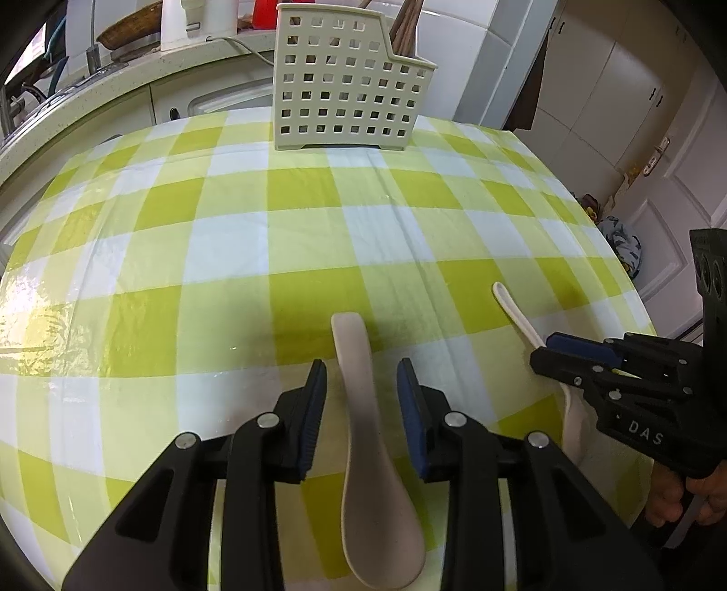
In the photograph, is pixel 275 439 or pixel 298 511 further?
pixel 298 511

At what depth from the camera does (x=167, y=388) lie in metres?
0.113

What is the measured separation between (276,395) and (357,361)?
0.140ft

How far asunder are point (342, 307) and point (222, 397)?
0.082m

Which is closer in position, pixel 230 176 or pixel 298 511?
pixel 298 511

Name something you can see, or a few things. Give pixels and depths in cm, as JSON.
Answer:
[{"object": "counter", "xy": [227, 255], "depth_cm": 16.2}]

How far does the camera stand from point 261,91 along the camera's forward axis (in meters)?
0.428

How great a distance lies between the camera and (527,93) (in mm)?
486

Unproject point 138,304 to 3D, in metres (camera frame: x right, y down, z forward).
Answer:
(-0.137, 0.003, 0.131)

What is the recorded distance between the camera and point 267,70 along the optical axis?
0.392 m

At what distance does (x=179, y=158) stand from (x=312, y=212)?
16.6cm

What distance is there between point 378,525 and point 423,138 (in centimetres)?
37.4

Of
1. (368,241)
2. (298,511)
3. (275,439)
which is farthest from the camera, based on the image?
(368,241)

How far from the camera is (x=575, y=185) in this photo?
5.166 ft

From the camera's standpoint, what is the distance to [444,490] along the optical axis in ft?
0.371

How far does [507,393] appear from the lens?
14.7 cm

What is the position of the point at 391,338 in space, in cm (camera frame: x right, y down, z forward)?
(1.6, 2.1, 15.4)

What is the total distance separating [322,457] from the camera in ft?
0.374
